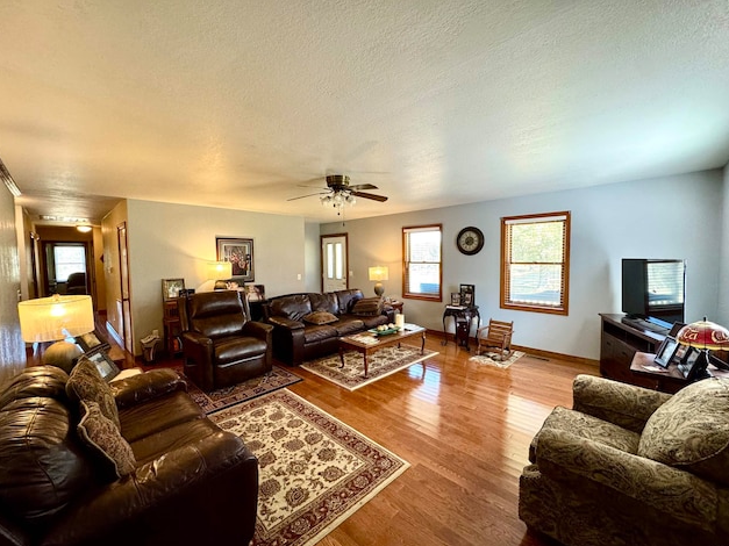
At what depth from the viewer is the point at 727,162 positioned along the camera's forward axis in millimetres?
3061

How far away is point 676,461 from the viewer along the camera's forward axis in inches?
49.5

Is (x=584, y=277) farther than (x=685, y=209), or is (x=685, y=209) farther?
(x=584, y=277)

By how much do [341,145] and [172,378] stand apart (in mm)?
2336

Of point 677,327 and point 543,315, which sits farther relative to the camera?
point 543,315

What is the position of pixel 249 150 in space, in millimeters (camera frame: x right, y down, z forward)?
(-989, -1052, 2563)

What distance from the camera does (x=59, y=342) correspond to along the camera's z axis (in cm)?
264

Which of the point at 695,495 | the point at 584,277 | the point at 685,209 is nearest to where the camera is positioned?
the point at 695,495

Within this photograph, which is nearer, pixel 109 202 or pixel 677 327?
pixel 677 327

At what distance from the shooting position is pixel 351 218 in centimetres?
723

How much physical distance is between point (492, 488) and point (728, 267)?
330 cm

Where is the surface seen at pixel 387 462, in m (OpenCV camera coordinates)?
(0.17, 1.41, 2.21)

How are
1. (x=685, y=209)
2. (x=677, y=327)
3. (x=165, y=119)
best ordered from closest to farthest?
1. (x=165, y=119)
2. (x=677, y=327)
3. (x=685, y=209)

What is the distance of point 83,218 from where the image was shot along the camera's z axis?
21.6ft

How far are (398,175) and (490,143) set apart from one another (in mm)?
1164

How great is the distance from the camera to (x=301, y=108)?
73.8 inches

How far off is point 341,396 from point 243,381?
4.21 feet

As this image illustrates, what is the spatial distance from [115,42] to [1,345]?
294cm

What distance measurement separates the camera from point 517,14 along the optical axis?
1171mm

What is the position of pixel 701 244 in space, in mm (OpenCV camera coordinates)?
(3903, -329, 3444)

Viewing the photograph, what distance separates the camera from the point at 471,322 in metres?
5.14

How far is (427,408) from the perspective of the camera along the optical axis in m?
3.01

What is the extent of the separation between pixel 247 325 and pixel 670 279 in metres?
5.00
